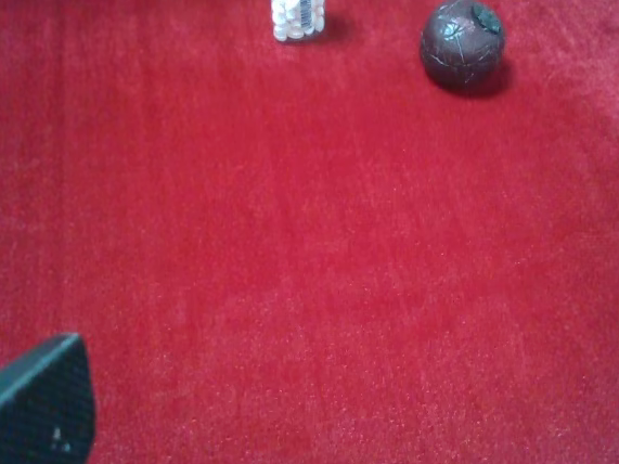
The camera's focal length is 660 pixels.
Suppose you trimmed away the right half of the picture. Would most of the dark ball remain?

no

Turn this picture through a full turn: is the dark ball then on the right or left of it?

right

